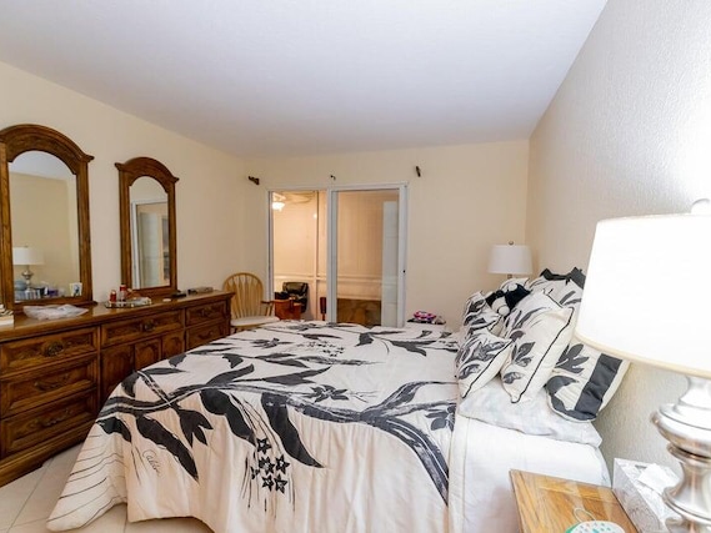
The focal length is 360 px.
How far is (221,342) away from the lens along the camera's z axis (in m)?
2.33

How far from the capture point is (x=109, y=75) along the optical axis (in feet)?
7.78

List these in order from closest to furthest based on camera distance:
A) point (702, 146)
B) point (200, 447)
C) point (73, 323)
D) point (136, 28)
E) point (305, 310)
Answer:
point (702, 146) < point (200, 447) < point (136, 28) < point (73, 323) < point (305, 310)

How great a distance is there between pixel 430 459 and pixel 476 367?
40 cm

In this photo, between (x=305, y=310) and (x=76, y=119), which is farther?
(x=305, y=310)

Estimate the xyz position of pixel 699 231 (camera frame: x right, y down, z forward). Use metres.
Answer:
(0.53, -0.05, 0.55)

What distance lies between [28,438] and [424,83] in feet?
10.5

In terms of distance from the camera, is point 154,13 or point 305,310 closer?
point 154,13

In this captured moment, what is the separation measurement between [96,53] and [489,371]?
2.68 metres

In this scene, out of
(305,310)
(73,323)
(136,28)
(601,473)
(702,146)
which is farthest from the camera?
(305,310)

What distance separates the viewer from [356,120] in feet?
10.4

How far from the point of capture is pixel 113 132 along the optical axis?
2.95m

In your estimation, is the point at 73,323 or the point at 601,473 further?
the point at 73,323

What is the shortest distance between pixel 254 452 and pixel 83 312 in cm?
173

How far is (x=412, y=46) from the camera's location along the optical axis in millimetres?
2007

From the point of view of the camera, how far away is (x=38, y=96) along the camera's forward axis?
2420 millimetres

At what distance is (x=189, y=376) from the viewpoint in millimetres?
1695

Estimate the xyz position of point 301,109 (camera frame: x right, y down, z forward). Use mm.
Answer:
(-430, -1267, 2911)

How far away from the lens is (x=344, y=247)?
450 centimetres

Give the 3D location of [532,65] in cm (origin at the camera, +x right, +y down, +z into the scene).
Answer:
(108, -122, 220)

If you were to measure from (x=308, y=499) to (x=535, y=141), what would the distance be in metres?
3.41

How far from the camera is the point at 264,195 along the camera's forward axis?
459 cm

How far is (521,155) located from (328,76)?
2.30 m
